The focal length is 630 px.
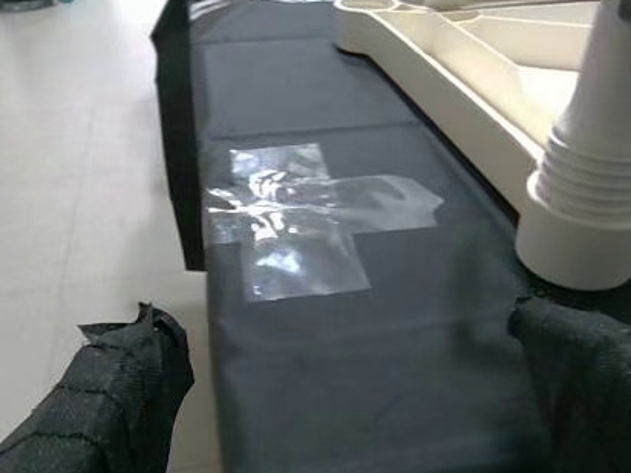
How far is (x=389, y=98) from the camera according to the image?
0.450 metres

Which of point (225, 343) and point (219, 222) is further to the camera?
point (219, 222)

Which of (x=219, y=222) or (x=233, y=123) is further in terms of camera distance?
(x=233, y=123)

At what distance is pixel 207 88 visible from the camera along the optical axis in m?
0.475

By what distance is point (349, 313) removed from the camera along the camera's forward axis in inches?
9.82

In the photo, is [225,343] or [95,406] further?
[225,343]

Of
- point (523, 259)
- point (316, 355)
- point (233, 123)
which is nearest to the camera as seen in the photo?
point (316, 355)

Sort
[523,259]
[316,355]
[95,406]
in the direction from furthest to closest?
[523,259], [316,355], [95,406]

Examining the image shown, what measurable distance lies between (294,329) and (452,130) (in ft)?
0.643

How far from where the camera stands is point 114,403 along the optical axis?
7.4 cm

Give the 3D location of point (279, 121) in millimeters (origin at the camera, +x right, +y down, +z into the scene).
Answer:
(-24, -76, 418)

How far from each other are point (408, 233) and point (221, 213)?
0.096 metres

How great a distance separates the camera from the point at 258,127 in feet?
1.344

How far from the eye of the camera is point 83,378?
0.077 meters

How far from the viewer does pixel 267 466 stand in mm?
186

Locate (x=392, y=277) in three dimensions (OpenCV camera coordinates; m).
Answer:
(0.034, 0.018, 0.270)

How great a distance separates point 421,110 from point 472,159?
0.278 feet

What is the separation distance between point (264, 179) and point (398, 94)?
15.5 centimetres

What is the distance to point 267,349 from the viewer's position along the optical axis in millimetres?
232

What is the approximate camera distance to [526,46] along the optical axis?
18.33 inches

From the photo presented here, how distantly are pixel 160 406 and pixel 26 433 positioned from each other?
0.023 meters

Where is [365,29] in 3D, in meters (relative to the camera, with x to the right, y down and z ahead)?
(0.040, -0.167, 0.513)

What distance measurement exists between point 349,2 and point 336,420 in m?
0.423
